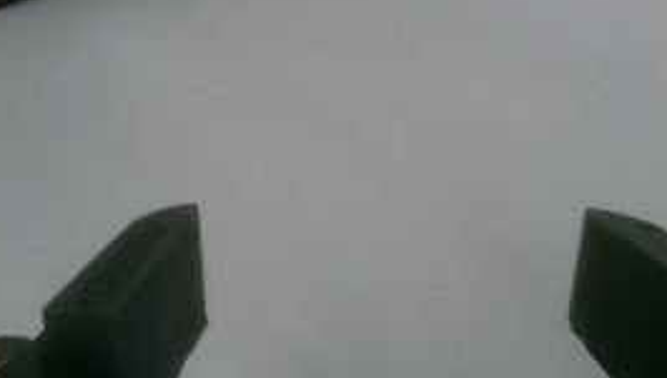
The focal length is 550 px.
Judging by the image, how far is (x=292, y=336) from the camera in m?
0.186

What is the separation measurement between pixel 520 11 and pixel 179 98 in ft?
0.649

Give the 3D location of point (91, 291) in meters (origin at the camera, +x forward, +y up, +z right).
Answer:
(0.069, -0.013, -0.031)

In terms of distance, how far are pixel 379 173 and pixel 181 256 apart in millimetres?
153

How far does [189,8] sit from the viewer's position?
32.0 cm

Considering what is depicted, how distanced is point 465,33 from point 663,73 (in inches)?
4.02

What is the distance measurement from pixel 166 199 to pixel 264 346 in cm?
8.0

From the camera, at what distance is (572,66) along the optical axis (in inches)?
11.05

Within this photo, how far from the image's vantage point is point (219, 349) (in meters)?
0.184

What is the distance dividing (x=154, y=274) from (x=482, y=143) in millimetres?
195

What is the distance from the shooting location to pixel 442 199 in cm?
22.5

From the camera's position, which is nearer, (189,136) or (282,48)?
(189,136)

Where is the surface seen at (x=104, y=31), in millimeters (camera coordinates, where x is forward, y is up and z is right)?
(307, 88, -128)

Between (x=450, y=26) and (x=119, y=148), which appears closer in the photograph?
(x=119, y=148)

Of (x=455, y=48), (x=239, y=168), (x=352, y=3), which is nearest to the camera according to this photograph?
(x=239, y=168)

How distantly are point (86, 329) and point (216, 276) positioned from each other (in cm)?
13.9

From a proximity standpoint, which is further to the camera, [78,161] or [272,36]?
[272,36]

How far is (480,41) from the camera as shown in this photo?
296mm

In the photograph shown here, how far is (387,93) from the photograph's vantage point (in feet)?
0.881

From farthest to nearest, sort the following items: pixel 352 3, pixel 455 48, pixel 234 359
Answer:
pixel 352 3 → pixel 455 48 → pixel 234 359

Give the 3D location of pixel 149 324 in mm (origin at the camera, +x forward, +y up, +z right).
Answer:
(75, -19, -26)

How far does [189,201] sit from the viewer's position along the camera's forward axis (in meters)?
0.226

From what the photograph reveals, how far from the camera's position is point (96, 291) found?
0.069m
